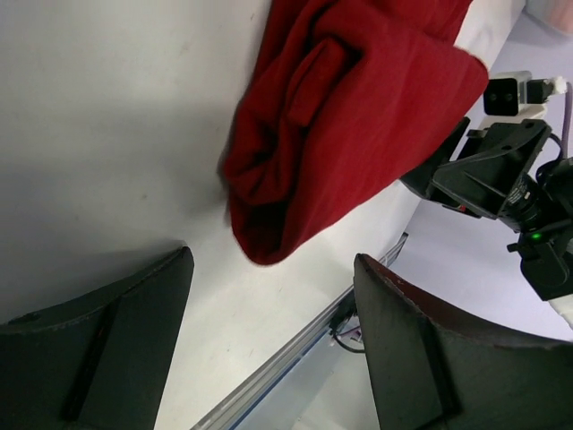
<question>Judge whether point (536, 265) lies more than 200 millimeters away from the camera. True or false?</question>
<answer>true</answer>
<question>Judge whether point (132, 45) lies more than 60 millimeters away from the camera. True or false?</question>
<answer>true</answer>
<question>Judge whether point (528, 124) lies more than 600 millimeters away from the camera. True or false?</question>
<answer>false</answer>
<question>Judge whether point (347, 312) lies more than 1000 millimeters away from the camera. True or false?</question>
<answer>false</answer>
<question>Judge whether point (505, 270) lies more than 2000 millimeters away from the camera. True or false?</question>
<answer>false</answer>
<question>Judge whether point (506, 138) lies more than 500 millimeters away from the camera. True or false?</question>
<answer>false</answer>
